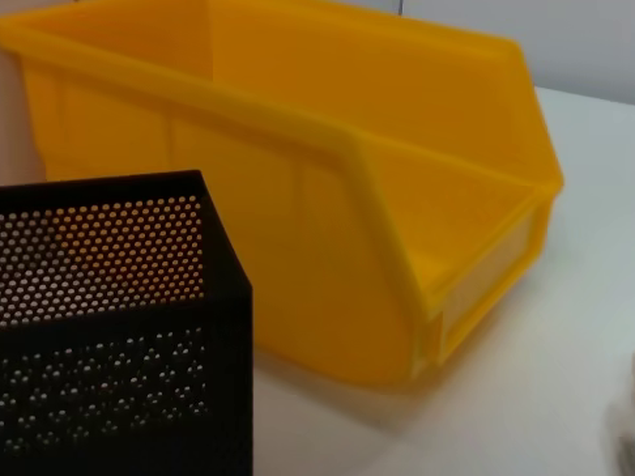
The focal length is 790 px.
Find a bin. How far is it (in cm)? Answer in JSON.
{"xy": [396, 144], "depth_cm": 40.9}
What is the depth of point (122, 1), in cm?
38.7
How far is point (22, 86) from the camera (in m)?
0.362
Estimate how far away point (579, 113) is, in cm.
66.2
